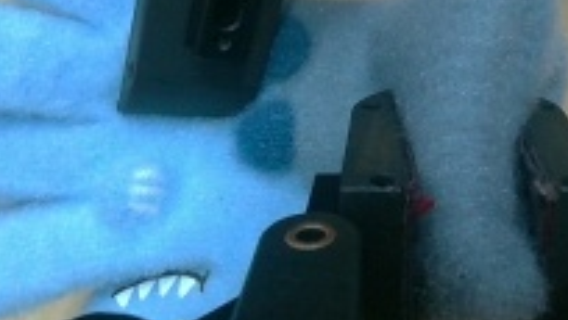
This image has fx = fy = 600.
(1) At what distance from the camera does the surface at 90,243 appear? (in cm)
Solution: Somewhere near 12.6 centimetres.
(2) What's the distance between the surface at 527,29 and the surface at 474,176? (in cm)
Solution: ~2.6 centimetres
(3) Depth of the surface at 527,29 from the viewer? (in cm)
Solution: Around 8.3 centimetres.
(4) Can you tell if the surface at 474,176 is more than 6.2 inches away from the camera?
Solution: nope
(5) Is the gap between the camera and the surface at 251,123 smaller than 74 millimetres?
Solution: nope
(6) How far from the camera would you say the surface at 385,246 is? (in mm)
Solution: Its depth is about 68 millimetres.
